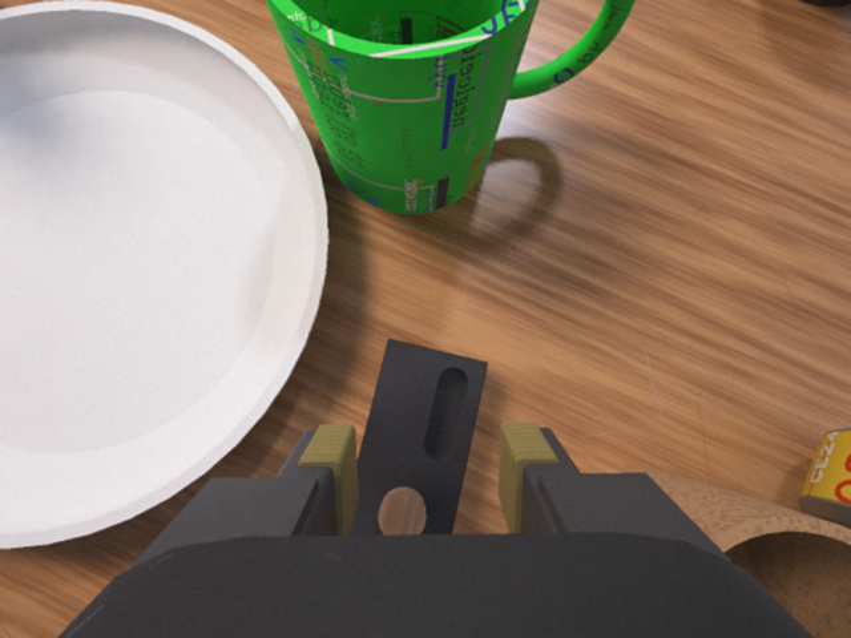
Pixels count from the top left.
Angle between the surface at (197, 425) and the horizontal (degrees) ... 25 deg
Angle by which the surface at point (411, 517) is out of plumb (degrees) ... 90 deg
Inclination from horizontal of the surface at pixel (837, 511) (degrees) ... 83 deg
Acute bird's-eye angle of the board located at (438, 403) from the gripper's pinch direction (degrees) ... 76 deg
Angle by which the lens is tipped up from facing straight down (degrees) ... 9 deg
